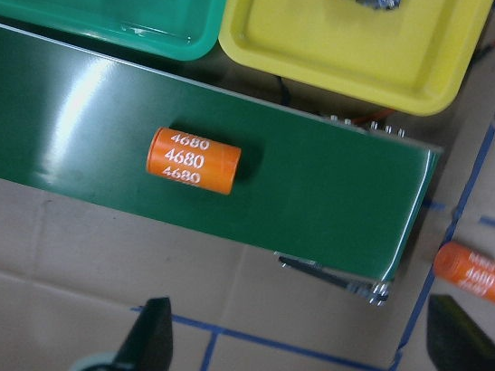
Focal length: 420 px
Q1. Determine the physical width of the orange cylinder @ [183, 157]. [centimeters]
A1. 4.6 cm.

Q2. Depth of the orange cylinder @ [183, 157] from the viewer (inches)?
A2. 15.3 in.

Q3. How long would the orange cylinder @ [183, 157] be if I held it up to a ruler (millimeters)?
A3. 83 mm.

